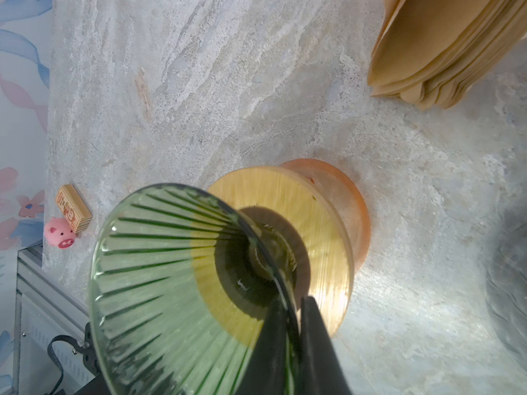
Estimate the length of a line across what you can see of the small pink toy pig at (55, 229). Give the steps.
True span ~ 4.6 cm
Endpoints: (49, 219), (67, 247)
Span in the image = sqrt((67 - 49)**2 + (247 - 219)**2) = 33 px
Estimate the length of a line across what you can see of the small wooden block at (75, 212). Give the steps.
True span ~ 6.5 cm
Endpoints: (60, 187), (86, 228)
Span in the image = sqrt((86 - 60)**2 + (228 - 187)**2) = 49 px
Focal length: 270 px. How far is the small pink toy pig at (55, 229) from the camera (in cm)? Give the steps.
Distance from the camera = focal length * true span / span in the image = 270 * 4.6 / 33 = 37.6 cm
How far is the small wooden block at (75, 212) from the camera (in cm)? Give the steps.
Distance from the camera = focal length * true span / span in the image = 270 * 6.5 / 49 = 35.8 cm
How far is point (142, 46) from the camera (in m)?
0.314
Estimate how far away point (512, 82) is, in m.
0.177
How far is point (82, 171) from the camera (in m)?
0.379
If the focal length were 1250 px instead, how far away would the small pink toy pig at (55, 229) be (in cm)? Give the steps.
Distance from the camera = focal length * true span / span in the image = 1250 * 4.6 / 33 = 174.2 cm
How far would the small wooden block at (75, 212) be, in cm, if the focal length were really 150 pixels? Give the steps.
Distance from the camera = focal length * true span / span in the image = 150 * 6.5 / 49 = 19.9 cm
